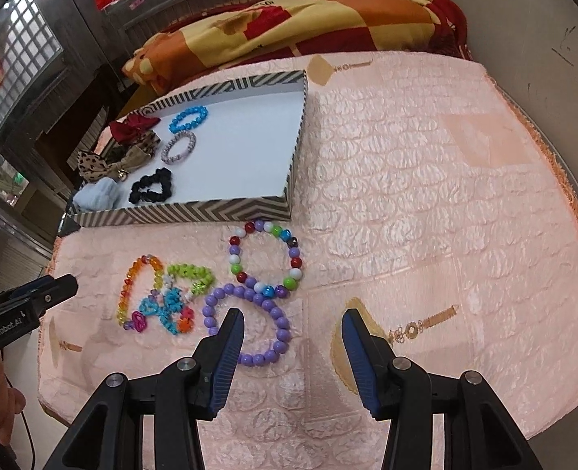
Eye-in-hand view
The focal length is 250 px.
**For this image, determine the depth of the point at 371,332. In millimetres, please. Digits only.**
164

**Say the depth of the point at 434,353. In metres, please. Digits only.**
0.147

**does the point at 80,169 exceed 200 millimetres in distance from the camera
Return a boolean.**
True

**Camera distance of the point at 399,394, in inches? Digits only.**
2.4

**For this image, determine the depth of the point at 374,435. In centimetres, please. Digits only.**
12.8

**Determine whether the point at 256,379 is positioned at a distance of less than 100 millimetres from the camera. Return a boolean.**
False

